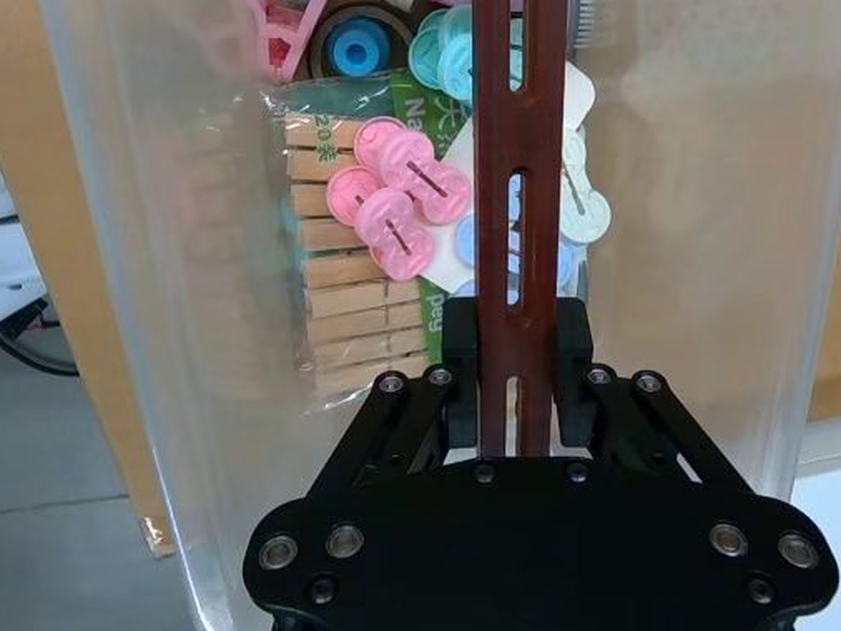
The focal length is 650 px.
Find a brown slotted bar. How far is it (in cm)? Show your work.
Position in the image: (521, 102)
Endpoints: (474, 154), (560, 154)
Span in the image = 560 - 474 = 86 px
True span ≈ 2.0 cm
Depth = focal length × true span / span in the image = 650 × 2.0 / 86 = 15.1 cm
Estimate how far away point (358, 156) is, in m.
0.27
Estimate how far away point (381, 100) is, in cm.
26.7
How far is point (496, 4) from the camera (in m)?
0.14
